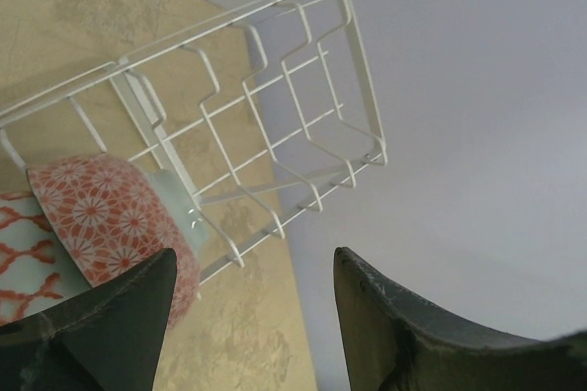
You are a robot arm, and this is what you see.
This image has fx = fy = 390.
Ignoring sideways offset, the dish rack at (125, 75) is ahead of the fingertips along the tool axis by 22.6cm.
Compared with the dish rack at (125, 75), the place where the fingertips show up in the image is lower.
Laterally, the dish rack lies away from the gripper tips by 12.5cm left.
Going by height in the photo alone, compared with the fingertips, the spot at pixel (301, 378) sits lower.
